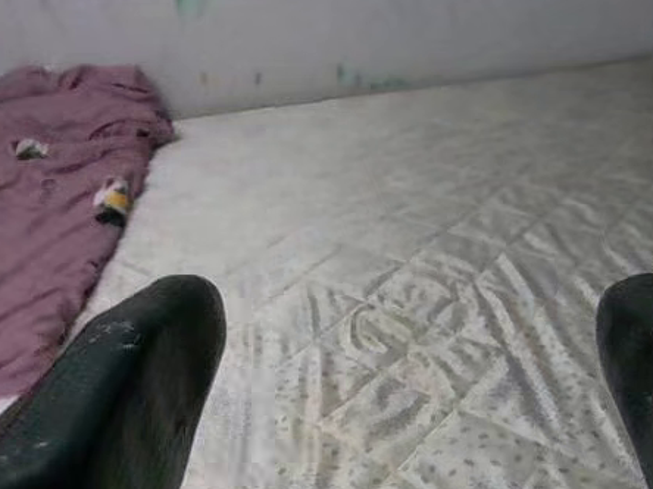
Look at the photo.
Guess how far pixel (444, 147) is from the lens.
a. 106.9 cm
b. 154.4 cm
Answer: a.
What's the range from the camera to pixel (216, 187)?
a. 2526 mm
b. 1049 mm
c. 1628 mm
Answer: b.
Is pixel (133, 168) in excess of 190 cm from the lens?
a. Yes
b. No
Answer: b.
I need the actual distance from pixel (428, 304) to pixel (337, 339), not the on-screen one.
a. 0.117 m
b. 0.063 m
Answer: a.
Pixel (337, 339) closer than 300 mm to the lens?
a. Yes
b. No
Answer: b.
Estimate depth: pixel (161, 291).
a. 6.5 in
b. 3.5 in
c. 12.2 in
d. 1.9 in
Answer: b.
